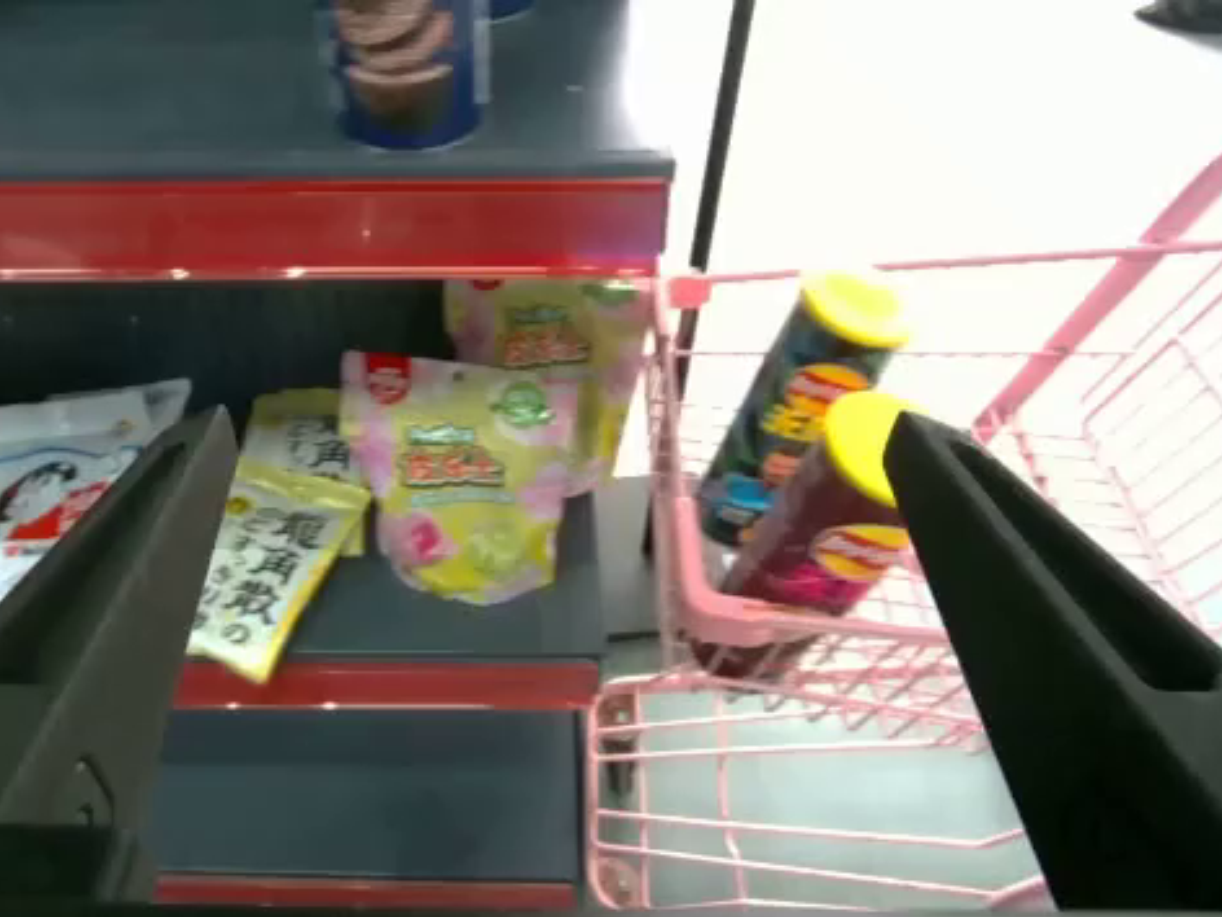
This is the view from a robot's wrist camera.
Could you tell me whether the yellow lid @ (x=853, y=306) would fit into a gap 6.8 cm wide?
=> yes
Find the distance between the yellow lid @ (x=853, y=306) and the camera. In cm, please. Digits only.
=> 46.2
